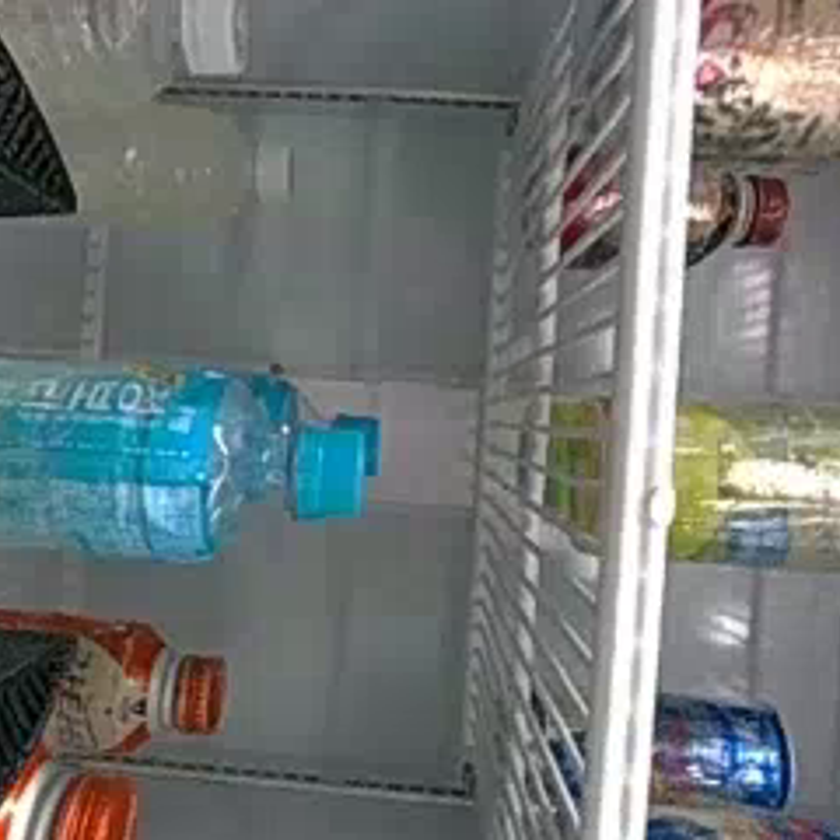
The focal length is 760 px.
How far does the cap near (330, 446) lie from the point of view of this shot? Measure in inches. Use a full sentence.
From the lens, the cap near (330, 446) is about 9.7 in away.
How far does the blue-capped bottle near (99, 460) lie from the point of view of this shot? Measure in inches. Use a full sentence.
From the lens, the blue-capped bottle near (99, 460) is about 9.0 in away.
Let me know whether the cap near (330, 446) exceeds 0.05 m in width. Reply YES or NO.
NO
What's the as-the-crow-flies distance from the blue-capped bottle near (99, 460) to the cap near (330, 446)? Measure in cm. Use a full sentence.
As the crow flies, the blue-capped bottle near (99, 460) to the cap near (330, 446) is 7.2 cm.
